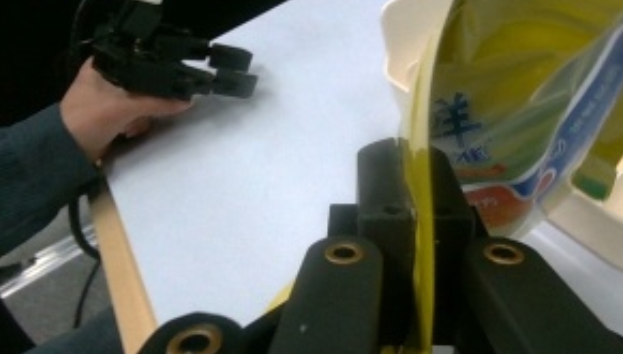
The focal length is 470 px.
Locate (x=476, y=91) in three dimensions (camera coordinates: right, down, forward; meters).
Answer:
(0.046, -0.024, 0.126)

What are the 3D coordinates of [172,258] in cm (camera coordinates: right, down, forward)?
(-10.0, 5.9, 35.1)

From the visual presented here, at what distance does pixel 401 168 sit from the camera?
0.310 ft

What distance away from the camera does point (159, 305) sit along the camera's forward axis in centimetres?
32.6

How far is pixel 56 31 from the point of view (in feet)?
2.524

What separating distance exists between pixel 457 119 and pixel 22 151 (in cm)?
38.9

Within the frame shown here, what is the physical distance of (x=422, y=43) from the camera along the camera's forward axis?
0.347 metres

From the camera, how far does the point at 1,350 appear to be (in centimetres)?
49.7

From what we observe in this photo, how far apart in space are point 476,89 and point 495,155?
30mm

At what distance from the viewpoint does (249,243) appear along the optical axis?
337mm

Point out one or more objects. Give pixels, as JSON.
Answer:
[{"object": "pouch", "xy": [551, 63]}]

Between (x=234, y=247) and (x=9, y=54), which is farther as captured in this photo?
(x=9, y=54)

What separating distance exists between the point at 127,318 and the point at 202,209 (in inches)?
3.65

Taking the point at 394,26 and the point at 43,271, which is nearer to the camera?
the point at 394,26

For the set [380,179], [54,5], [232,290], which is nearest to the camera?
[380,179]

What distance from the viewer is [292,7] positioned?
586 mm

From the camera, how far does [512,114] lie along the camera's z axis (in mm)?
135

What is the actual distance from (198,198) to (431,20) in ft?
0.761
